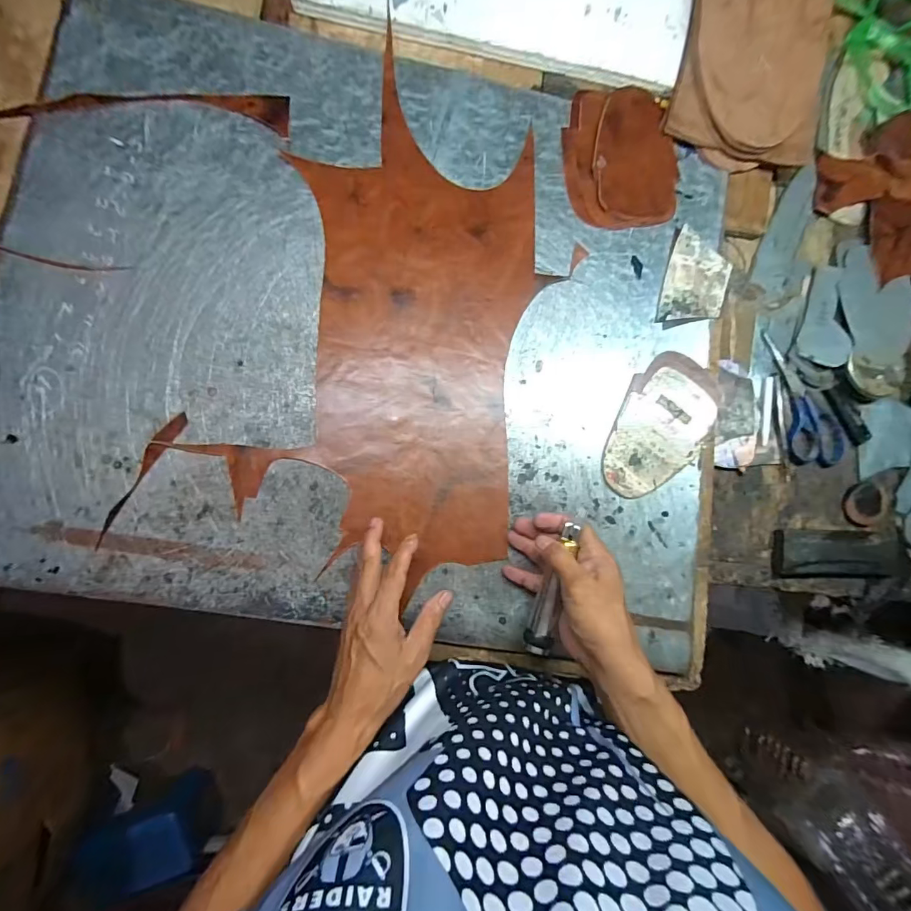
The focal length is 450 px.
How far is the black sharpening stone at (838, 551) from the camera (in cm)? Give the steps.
Endpoints: (771, 553), (905, 554)
Physical size ~ 16.3 cm
Size in the image = sqrt((905 - 771)**2 + (554 - 553)**2) = 134 px
Distance from the camera = focal length * physical size / size in the image = 450 * 16.3 / 134 = 54.7 cm
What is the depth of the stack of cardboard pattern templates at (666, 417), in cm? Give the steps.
Endpoints: (689, 357), (626, 499)
Physical size ~ 17.4 cm
Size in the image = sqrt((689 - 626)**2 + (499 - 357)**2) = 155 px
Distance from the camera = focal length * physical size / size in the image = 450 * 17.4 / 155 = 50.5 cm
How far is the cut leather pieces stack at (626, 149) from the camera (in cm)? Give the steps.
Endpoints: (619, 88), (619, 229)
Physical size ~ 16.6 cm
Size in the image = 229 - 88 = 141 px
Distance from the camera = focal length * physical size / size in the image = 450 * 16.6 / 141 = 53.0 cm
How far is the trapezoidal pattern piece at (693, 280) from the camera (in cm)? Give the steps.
Endpoints: (685, 225), (660, 323)
Physical size ~ 11.9 cm
Size in the image = sqrt((685 - 660)**2 + (323 - 225)**2) = 101 px
Distance from the camera = focal length * physical size / size in the image = 450 * 11.9 / 101 = 53.0 cm
